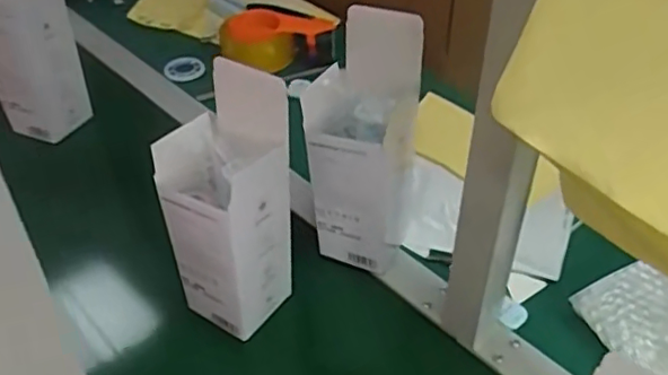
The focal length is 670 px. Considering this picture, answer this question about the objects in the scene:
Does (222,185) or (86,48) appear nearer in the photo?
(222,185)

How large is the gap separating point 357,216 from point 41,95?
1.455ft

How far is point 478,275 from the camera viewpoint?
1.802ft

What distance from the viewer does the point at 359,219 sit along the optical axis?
64.2 centimetres

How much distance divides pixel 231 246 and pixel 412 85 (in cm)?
20.6

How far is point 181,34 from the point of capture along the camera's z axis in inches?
40.64

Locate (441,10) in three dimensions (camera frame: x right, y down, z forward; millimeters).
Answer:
(157, -257, 973)

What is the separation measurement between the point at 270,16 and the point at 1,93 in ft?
1.232

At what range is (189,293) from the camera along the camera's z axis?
2.037ft

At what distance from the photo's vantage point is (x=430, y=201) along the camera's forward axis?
78.4 cm

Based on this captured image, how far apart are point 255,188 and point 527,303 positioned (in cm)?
29.5

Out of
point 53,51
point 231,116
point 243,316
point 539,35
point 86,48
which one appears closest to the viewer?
point 539,35

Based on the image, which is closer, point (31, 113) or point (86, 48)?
point (31, 113)

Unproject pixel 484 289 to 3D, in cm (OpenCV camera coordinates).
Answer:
(12.6, 8.5, 55.8)

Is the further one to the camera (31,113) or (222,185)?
(31,113)

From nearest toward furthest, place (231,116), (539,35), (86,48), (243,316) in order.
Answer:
(539,35) < (231,116) < (243,316) < (86,48)

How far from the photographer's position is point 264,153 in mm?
524

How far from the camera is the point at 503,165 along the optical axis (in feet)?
1.528

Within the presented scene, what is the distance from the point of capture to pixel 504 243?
538 millimetres

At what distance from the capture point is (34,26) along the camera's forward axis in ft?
2.516

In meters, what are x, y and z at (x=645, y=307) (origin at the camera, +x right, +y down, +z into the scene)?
(0.274, 0.106, 0.588)

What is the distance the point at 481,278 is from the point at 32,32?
0.575m

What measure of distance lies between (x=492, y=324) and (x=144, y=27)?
0.740 m
